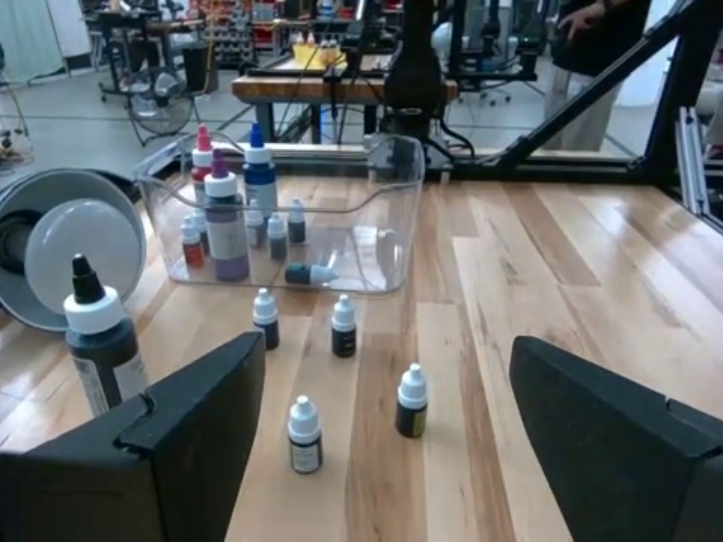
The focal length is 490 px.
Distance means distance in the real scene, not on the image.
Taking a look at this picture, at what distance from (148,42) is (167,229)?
4892mm

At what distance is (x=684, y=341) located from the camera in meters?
0.39

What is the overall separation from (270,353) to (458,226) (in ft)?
1.00

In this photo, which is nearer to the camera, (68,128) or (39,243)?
(39,243)

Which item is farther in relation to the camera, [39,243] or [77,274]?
[39,243]

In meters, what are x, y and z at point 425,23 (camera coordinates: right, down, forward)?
(0.081, -0.315, 0.621)

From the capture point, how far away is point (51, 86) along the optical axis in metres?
5.12

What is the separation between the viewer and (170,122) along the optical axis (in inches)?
178.00

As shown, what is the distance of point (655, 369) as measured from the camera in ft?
1.17

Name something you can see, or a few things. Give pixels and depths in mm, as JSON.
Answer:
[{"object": "tray", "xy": [380, 226], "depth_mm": 401}]

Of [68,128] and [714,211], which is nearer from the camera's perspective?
[714,211]

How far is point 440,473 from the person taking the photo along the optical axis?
0.28 metres

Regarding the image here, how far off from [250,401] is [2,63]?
5836mm

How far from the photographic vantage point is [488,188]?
0.70m

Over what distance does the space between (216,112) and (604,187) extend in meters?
4.48

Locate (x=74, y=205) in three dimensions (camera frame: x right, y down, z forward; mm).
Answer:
(-220, -50, 368)

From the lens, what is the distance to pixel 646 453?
6.5 centimetres

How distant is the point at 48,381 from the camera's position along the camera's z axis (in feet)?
1.11
